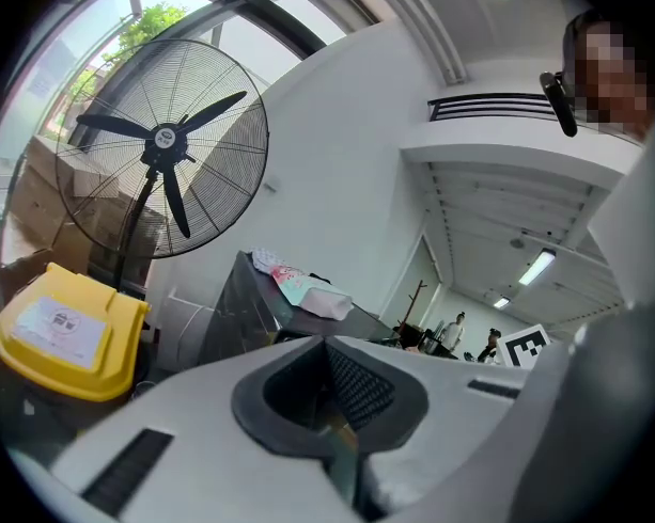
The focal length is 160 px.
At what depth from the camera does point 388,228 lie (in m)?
1.64

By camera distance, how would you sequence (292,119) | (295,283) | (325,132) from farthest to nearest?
(325,132) > (292,119) > (295,283)

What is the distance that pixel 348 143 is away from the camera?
102.9cm

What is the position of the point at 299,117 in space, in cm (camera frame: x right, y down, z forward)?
(-16.4, -87.8, 77.9)

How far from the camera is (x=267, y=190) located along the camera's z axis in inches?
33.15

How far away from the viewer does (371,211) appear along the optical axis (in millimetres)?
1398

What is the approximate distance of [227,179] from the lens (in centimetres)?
51.9

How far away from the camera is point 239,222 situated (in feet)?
2.66

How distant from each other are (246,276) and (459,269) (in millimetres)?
4854

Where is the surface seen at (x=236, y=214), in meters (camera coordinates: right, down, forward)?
(-0.370, -0.195, 0.590)

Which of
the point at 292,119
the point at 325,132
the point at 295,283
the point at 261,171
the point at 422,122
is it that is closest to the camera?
the point at 295,283

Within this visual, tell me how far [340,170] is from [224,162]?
31.66 inches

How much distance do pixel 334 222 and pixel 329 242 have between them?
0.525 feet

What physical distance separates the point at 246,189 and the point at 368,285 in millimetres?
1511

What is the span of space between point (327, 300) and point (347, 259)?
1.06m

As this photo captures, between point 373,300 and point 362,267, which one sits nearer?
point 362,267

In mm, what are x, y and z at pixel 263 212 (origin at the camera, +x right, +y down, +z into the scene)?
(-370, -282, 871)

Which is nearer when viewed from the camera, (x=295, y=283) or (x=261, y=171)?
(x=295, y=283)

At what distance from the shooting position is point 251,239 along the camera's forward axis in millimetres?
879

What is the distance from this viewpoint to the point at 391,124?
120.4cm

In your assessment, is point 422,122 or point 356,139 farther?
point 422,122

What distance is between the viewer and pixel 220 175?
497mm

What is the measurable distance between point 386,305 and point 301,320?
2102 millimetres
